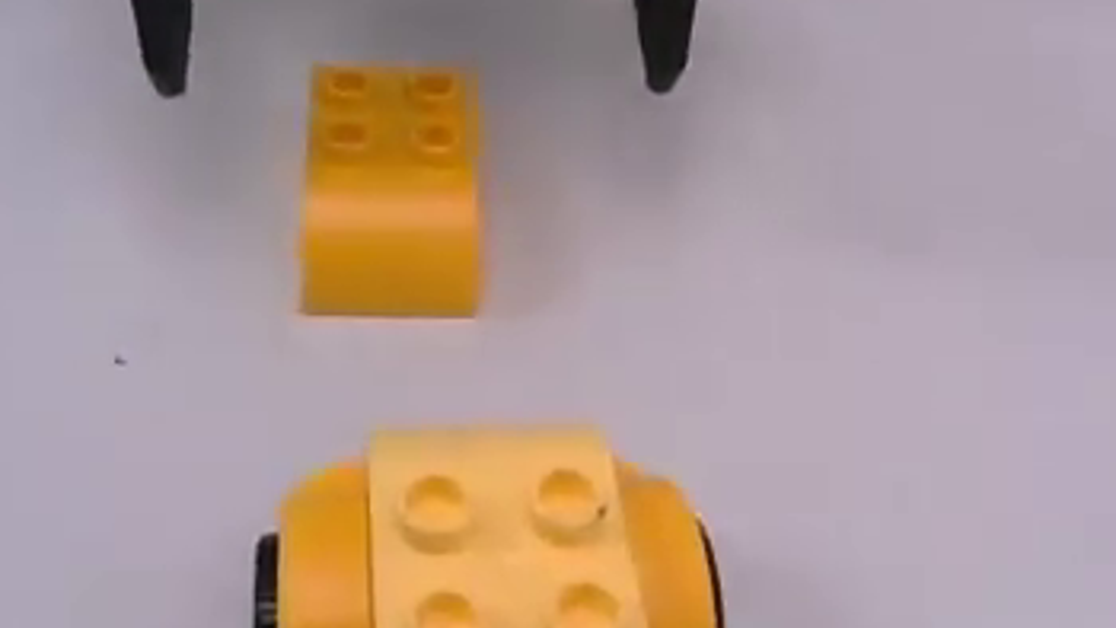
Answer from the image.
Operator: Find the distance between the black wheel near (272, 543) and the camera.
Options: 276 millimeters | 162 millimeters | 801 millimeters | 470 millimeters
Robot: 162 millimeters
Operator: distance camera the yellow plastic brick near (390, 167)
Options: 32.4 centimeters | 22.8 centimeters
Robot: 22.8 centimeters
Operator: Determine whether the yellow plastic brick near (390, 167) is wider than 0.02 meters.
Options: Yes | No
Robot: Yes
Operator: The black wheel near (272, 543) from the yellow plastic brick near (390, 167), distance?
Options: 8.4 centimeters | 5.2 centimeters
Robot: 8.4 centimeters
